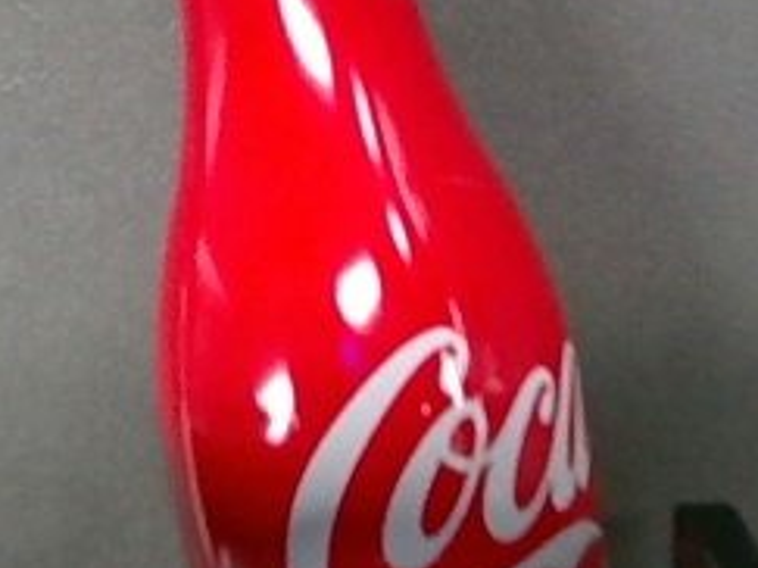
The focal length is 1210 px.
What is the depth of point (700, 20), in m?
0.162
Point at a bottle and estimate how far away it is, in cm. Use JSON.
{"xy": [372, 394], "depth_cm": 11.9}
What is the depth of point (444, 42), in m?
0.169
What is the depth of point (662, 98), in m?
0.164
